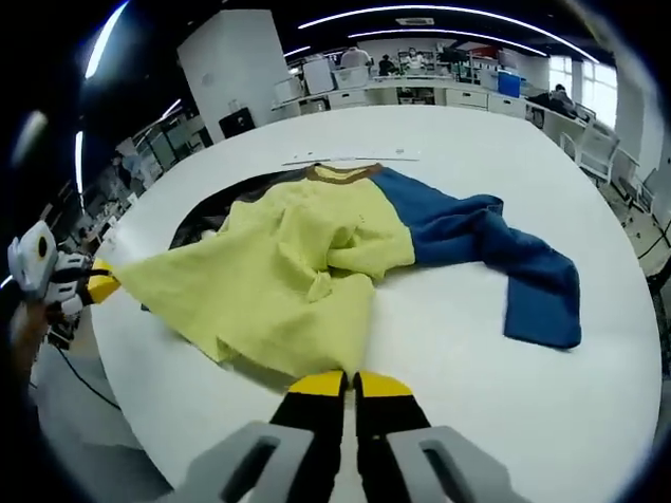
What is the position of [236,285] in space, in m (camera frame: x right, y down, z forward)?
(-0.092, 0.030, 0.190)

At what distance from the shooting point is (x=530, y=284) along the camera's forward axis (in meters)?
0.150

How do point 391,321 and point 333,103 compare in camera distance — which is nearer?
point 391,321

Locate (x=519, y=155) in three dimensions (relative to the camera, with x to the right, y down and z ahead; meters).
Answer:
(0.390, -0.219, 0.325)

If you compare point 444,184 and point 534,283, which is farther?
point 444,184

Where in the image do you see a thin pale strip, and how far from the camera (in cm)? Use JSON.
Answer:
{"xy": [351, 157], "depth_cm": 41.1}

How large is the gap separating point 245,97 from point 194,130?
4.353 feet

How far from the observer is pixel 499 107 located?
50.48 inches

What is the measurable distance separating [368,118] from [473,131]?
13.42 inches

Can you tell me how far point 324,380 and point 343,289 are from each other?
0.076 metres

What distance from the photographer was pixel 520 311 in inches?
5.44

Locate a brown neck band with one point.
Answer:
[337,173]

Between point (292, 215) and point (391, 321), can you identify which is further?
point (292, 215)

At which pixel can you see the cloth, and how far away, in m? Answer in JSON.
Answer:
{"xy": [166, 280], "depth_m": 0.190}

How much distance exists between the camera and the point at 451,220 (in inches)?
8.26

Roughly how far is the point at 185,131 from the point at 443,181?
19.755ft

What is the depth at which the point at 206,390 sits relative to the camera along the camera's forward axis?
0.154 metres

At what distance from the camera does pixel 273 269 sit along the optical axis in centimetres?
18.8

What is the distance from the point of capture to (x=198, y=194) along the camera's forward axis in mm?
529

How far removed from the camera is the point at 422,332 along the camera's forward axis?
156mm
